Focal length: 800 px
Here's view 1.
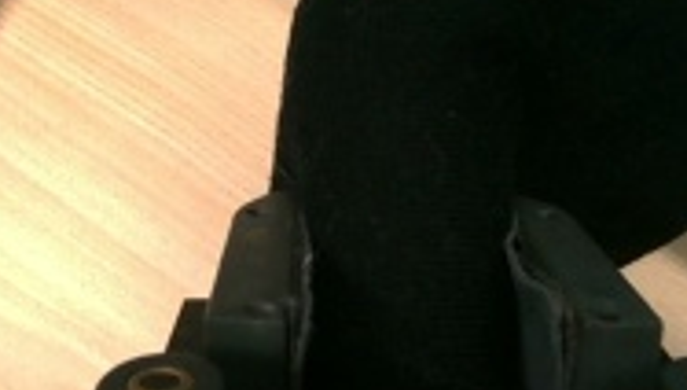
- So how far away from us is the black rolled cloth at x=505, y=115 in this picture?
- 11.5 centimetres
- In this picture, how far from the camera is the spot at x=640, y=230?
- 16.5 centimetres
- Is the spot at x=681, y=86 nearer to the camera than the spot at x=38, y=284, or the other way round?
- The spot at x=681, y=86
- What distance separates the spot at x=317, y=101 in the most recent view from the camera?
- 11.7 centimetres
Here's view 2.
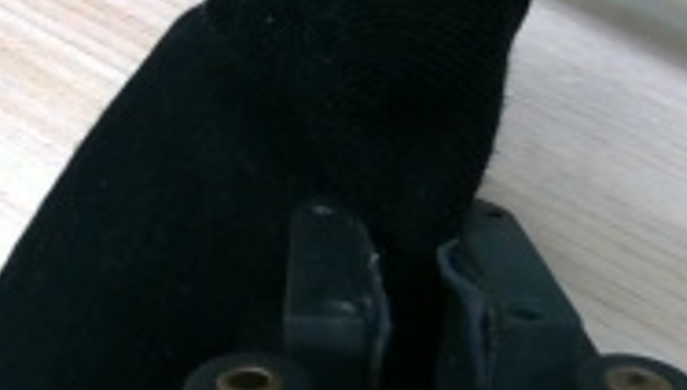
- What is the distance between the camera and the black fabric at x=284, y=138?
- 10.6 centimetres
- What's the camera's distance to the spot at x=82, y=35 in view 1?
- 23.1 centimetres
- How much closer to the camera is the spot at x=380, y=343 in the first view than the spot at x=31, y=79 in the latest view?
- 6.8 centimetres
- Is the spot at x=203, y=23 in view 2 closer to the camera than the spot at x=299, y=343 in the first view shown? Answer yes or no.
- No
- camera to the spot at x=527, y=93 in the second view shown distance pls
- 13.6 centimetres
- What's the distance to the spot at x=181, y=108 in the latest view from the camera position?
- 11.1 centimetres
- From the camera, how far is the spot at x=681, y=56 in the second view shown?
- 13.2 centimetres
